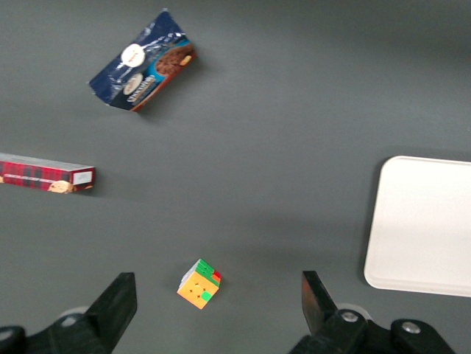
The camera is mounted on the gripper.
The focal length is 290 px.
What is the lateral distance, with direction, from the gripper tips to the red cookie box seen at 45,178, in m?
0.303 m left
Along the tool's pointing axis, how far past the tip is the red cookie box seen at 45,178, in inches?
12.3 in
